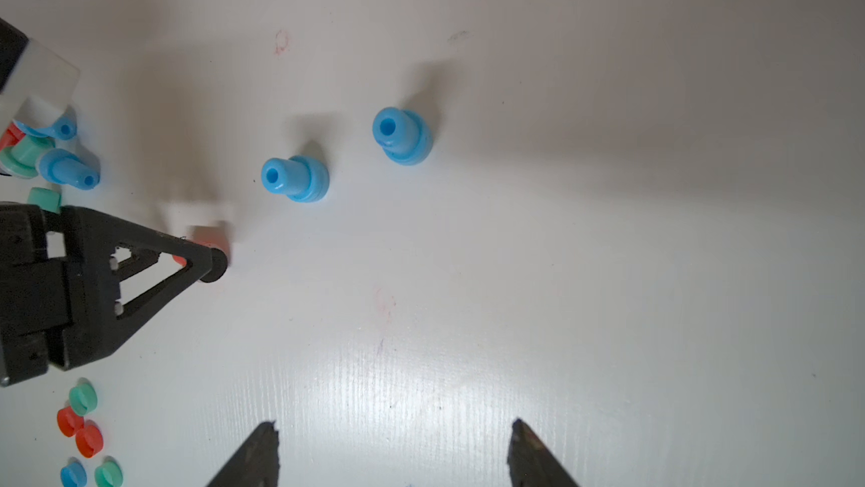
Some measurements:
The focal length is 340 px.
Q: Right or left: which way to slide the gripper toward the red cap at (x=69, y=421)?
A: Left
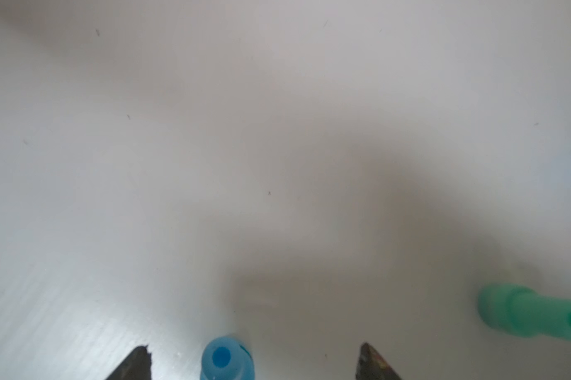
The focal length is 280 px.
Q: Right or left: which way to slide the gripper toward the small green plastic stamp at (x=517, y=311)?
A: Right
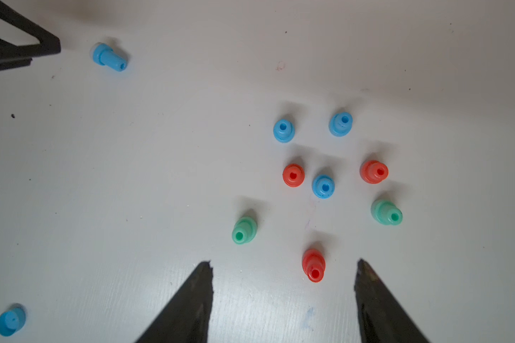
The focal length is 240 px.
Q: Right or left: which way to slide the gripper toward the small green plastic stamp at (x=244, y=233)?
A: Left
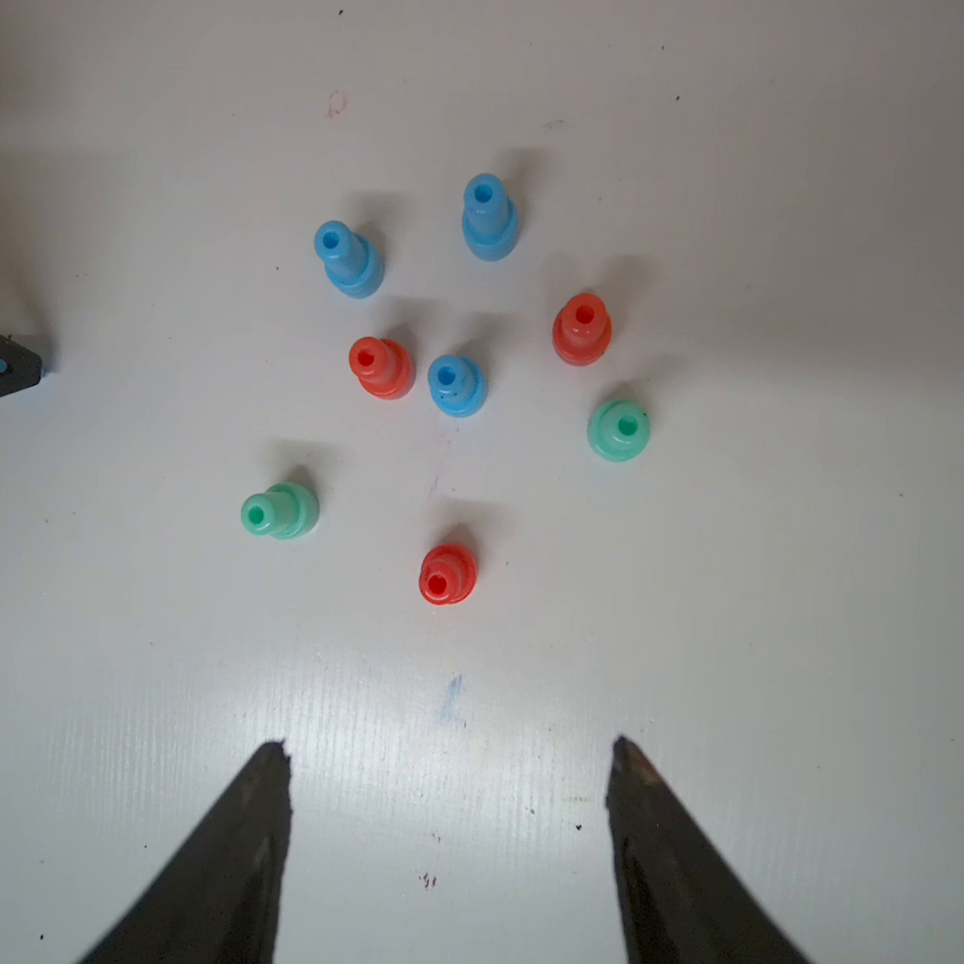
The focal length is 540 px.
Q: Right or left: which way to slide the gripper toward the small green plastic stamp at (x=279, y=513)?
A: Left
